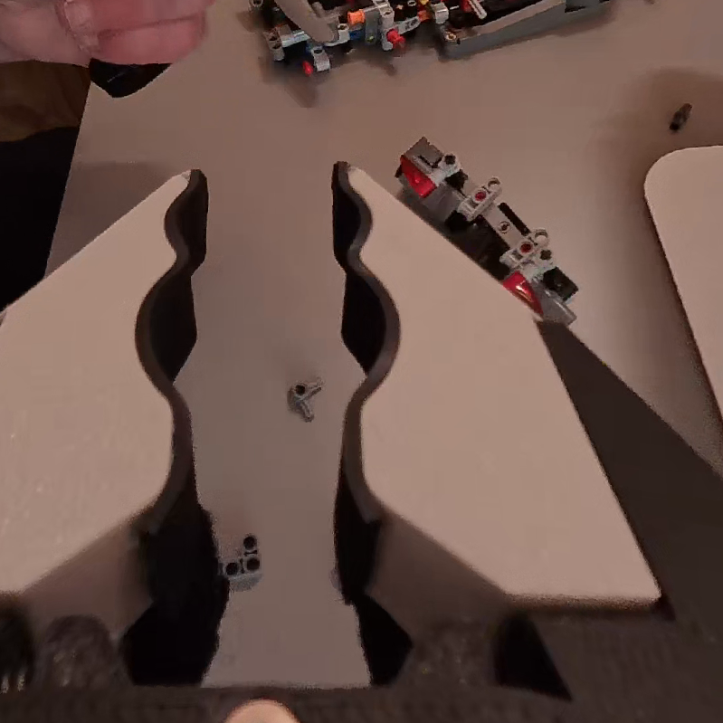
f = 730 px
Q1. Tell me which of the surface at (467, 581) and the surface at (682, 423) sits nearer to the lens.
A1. The surface at (467, 581)

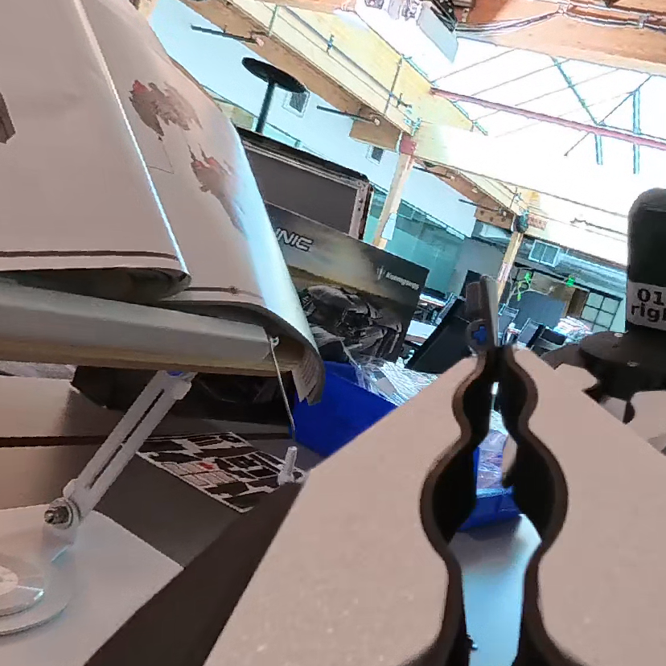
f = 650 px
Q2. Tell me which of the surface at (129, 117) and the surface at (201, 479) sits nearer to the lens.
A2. The surface at (129, 117)

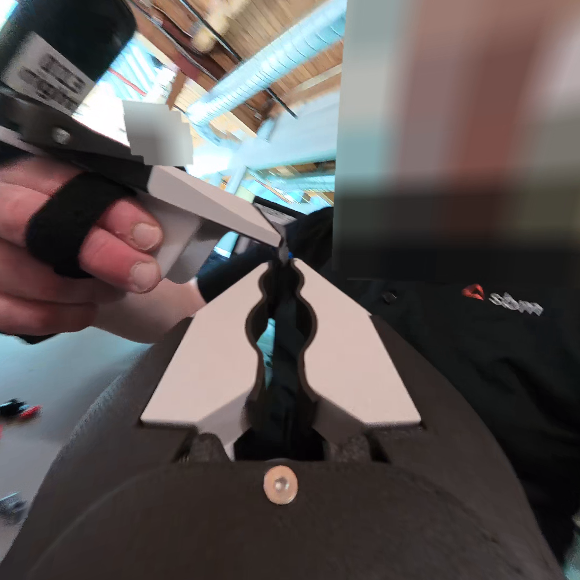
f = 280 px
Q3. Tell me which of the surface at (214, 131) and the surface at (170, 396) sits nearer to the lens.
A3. The surface at (170, 396)

